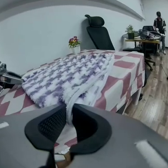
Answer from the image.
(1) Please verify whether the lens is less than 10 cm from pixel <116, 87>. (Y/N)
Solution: N
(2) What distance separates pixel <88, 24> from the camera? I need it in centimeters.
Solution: around 68.6 cm
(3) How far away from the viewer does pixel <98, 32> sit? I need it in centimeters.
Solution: around 68.4 cm
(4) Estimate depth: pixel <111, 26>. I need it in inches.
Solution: around 37.1 in
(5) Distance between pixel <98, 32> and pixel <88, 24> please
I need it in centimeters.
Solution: around 19.2 cm
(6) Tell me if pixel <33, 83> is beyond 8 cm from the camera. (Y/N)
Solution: Y
